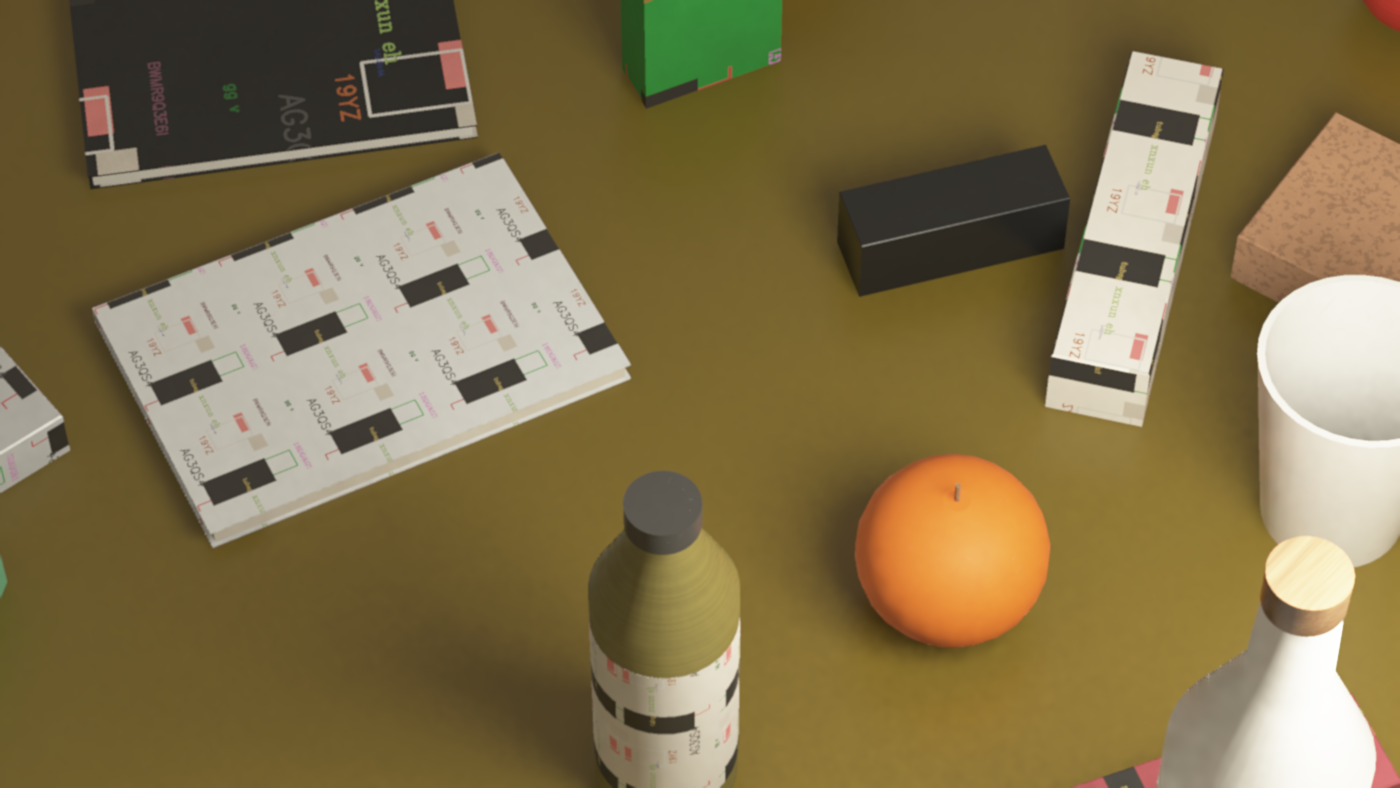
Q1. Compare the depth of the bottle seen at (664, 645) and the block seen at (952, 220); which is closer to the camera?
A1. bottle

Q2. In this picture, how far from the camera is the cup seen at (1342, 393) in cm? Number only.
A2. 170

Q3. how far away is the spot at (159, 178) from the camera in this shot
Measure in cm. Number only.
A3. 182

Q4. How far does the book seen at (358, 347) lie from the point of view of this shot in cm? Number only.
A4. 175

